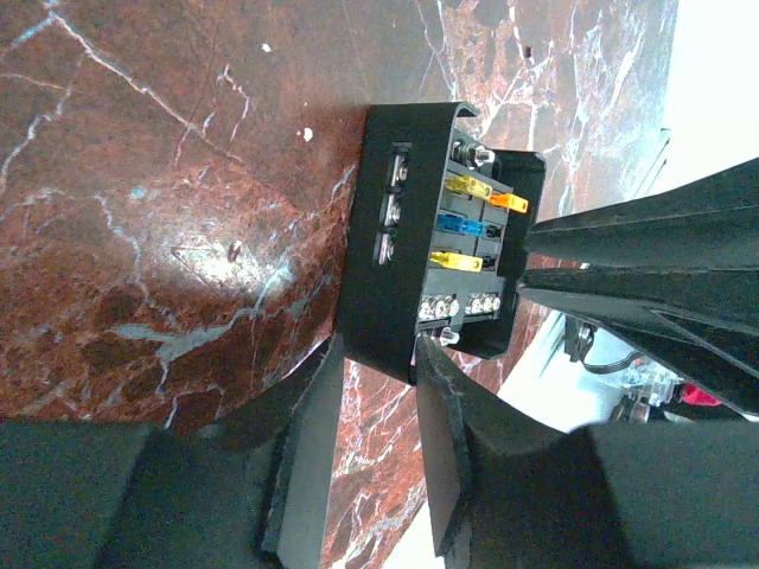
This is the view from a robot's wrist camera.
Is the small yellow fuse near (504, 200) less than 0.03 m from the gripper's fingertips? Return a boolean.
false
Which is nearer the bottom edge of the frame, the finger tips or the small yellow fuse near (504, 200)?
the finger tips
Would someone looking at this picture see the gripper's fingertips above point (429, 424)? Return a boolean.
true
